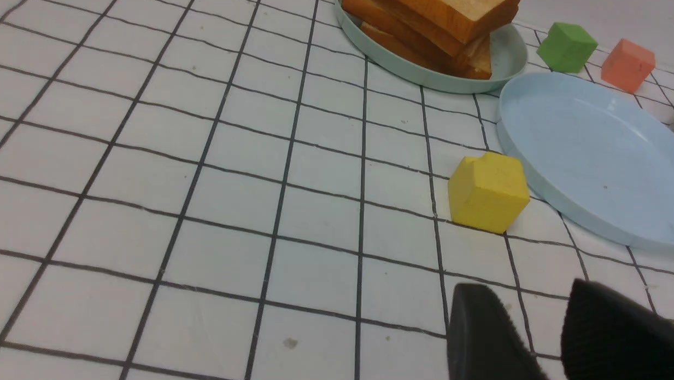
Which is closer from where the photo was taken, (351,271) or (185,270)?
(185,270)

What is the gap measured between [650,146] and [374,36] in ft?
0.850

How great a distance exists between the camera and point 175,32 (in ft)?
1.174

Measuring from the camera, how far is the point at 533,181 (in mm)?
346

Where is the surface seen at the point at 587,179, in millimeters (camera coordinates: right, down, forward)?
(191, -8, 378)

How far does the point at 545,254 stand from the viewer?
31.1 cm

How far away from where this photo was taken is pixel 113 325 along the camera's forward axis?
207 millimetres

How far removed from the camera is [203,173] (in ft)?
0.910

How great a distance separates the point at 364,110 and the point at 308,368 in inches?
7.85

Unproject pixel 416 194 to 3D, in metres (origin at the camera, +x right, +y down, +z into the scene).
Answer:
(0.051, 0.003, 0.315)

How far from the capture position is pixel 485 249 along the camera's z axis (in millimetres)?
300

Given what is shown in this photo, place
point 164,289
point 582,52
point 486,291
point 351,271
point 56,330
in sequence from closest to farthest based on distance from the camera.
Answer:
point 486,291 < point 56,330 < point 164,289 < point 351,271 < point 582,52

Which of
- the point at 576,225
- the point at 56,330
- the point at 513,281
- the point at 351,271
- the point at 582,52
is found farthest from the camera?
the point at 582,52

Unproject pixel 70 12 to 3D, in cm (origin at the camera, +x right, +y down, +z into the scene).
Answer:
(-18.1, -12.1, 34.0)

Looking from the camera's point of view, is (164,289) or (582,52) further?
(582,52)

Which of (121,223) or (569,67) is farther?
(569,67)

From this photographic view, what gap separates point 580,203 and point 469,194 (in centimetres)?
11.6

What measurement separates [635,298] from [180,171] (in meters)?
0.286

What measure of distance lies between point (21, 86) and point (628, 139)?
46.2cm

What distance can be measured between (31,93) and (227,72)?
0.119 metres

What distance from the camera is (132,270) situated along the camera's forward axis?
22.7 cm

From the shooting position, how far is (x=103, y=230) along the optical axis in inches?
9.30

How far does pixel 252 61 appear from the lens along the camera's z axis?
362 mm
